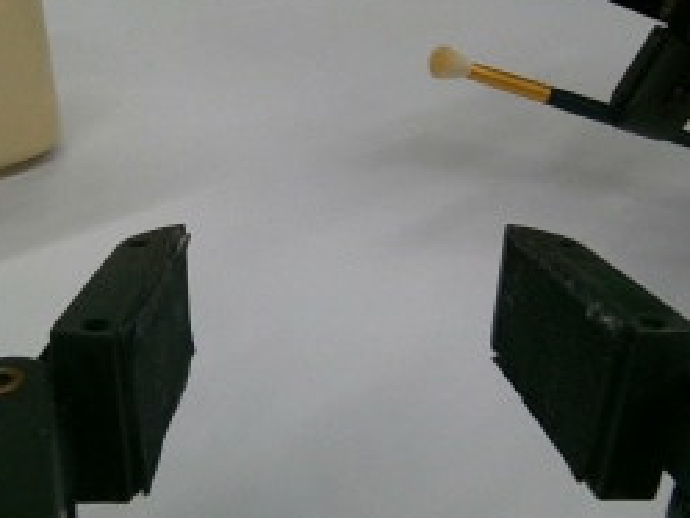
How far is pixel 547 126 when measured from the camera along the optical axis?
1.170ft

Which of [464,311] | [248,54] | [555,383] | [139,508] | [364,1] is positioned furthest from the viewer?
[364,1]

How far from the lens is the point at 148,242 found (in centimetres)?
9.9

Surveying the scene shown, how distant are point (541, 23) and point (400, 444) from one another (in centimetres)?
40.9

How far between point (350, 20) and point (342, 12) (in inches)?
0.60

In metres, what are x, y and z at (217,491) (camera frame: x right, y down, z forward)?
(-0.036, 0.065, 0.164)

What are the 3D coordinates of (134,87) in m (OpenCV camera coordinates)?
(-0.113, -0.092, 0.317)

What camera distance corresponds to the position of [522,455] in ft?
0.624

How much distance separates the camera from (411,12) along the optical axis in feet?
1.512

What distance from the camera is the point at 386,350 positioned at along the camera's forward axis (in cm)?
21.2

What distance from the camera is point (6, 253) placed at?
0.215m

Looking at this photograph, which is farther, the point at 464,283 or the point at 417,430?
the point at 464,283

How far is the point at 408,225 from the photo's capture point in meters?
0.266

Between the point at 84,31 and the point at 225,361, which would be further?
the point at 84,31

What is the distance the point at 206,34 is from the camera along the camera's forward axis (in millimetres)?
378

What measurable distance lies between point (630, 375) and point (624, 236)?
23.0 cm

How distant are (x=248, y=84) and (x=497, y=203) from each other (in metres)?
0.153

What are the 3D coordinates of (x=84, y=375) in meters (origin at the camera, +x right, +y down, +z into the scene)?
(-0.032, 0.014, 0.072)

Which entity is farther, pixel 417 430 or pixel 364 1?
pixel 364 1

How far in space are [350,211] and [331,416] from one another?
10.6cm

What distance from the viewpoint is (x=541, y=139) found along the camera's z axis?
1.124ft

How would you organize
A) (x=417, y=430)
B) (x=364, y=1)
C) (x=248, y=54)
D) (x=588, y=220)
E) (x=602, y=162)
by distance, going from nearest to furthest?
(x=417, y=430) < (x=588, y=220) < (x=602, y=162) < (x=248, y=54) < (x=364, y=1)

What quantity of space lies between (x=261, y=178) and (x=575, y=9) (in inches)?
15.11
